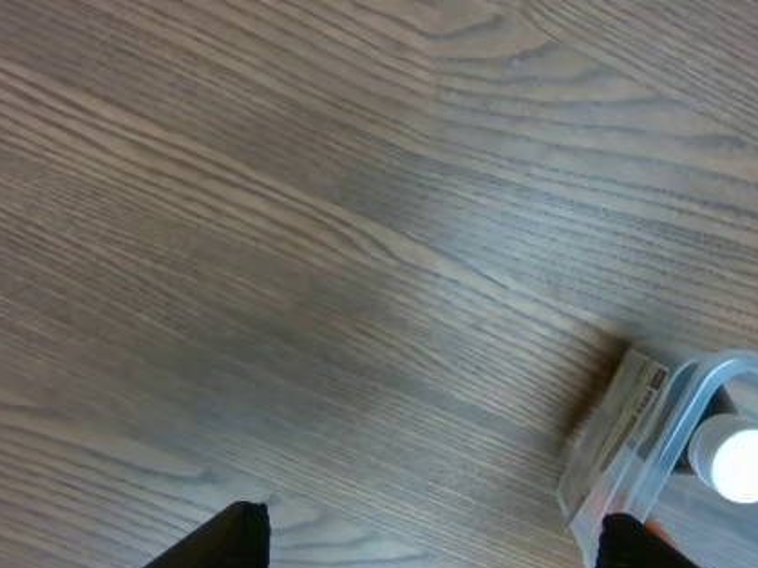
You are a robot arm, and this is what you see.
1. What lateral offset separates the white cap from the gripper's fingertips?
11.5 cm to the right
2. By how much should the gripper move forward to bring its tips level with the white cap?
~10.5 cm
